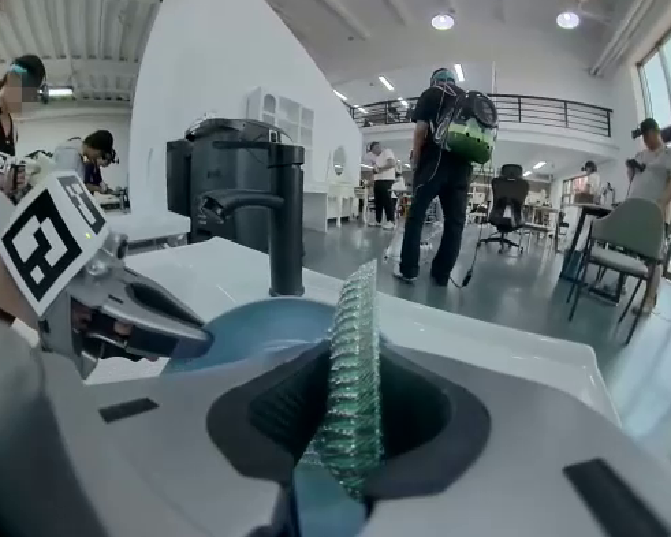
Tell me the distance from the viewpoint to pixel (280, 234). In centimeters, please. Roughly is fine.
Around 23 cm
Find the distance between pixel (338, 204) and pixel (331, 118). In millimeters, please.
Around 1672 mm
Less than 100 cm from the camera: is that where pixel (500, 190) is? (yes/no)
No
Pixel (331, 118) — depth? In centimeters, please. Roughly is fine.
Around 323 cm
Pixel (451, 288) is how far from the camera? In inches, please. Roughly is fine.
Around 55 in
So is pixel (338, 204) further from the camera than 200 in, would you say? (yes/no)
No
